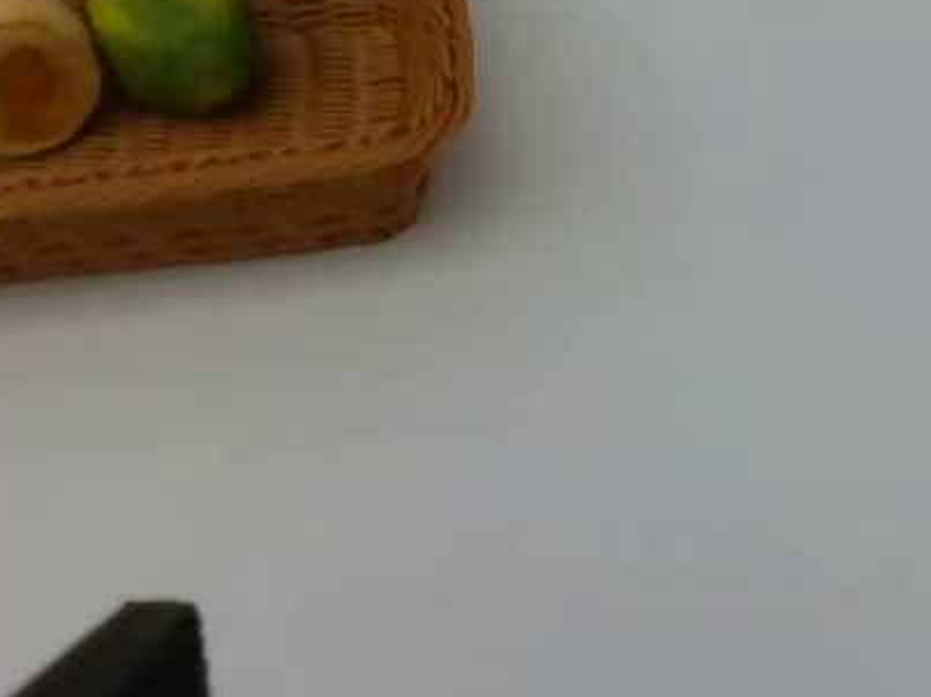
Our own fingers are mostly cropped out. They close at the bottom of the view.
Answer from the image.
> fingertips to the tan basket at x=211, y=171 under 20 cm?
Nope
